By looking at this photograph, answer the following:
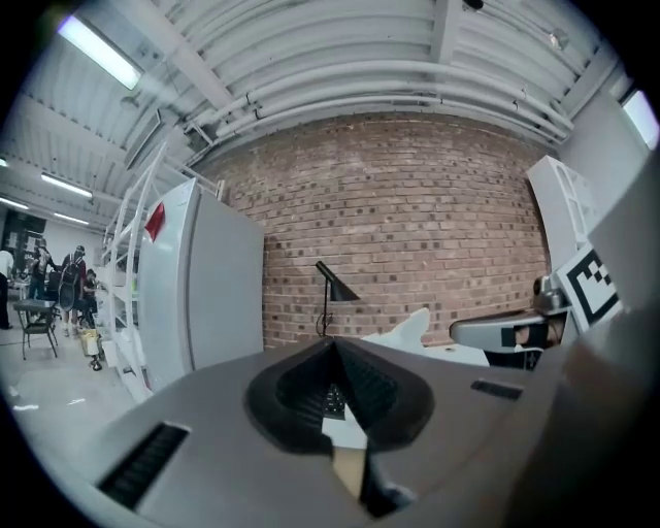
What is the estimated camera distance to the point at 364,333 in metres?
0.817

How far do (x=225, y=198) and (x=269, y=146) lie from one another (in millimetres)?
596

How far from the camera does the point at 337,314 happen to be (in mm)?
860

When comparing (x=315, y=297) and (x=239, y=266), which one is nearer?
(x=239, y=266)

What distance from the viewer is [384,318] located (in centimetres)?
80.7

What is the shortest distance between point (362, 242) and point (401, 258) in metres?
0.238

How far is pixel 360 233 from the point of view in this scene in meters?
0.888

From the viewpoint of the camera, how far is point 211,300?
1.775 feet

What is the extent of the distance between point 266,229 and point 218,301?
601mm

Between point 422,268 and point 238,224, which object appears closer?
point 238,224

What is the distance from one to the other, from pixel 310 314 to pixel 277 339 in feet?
0.949

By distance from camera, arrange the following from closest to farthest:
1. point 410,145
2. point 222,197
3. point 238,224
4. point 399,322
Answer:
point 238,224 < point 399,322 < point 410,145 < point 222,197

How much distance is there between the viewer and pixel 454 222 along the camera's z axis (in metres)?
0.779

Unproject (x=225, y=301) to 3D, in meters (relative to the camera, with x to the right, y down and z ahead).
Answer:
(-0.470, 0.167, 0.612)

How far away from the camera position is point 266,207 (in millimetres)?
1041

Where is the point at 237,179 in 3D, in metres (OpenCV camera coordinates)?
(-0.808, -0.740, 1.147)

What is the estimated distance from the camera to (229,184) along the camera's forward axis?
1164 millimetres

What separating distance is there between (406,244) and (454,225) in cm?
33.9

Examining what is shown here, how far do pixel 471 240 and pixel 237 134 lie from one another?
7.280 feet

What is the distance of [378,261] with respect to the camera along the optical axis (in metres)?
0.849

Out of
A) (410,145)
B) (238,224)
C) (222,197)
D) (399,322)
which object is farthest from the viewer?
(222,197)

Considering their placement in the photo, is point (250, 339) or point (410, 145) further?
point (410, 145)

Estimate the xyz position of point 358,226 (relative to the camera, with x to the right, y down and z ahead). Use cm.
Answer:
(16.5, -22.5, 89.5)
